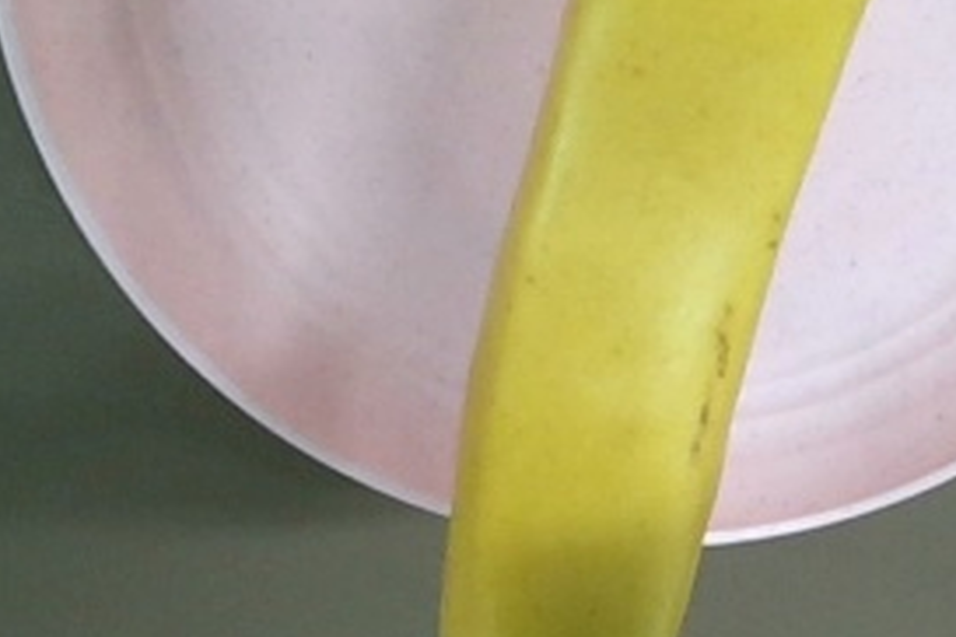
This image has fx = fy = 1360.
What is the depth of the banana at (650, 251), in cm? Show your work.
Actual size ≈ 2.9 cm
Edges: (515, 210), (769, 287)
Apparent size = √((769 − 515)² + (287 − 210)²) = 265 px
Distance = focal length × actual size / apparent size = 1360 × 2.9 / 265 = 14.9 cm
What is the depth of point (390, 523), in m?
0.274
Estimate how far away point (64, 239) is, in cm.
23.7
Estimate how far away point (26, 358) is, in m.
0.249
